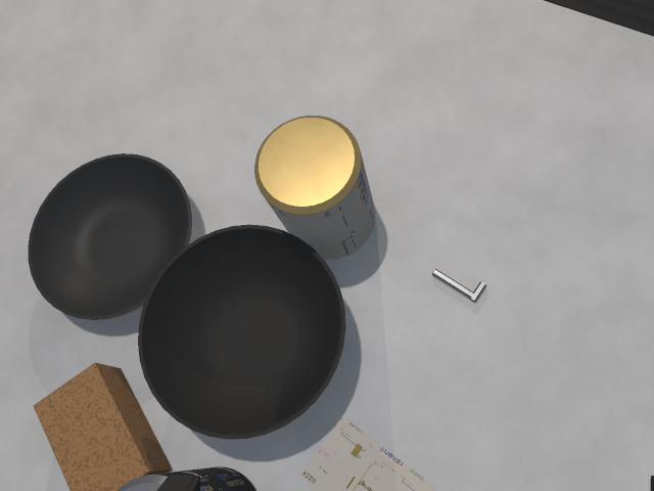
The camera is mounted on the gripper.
the hex key at 459,286 camera depth ... 45.9 cm.
depth of the card at 359,464 ... 43.5 cm.
the bowl at 241,331 distance from lens ... 47.8 cm.
distance between the can at 317,184 and the box at 100,431 ... 24.2 cm.
pixel 172,210 vs the can at 317,184 nearer ... The can at 317,184.
the box at 100,431 camera distance ... 43.4 cm.
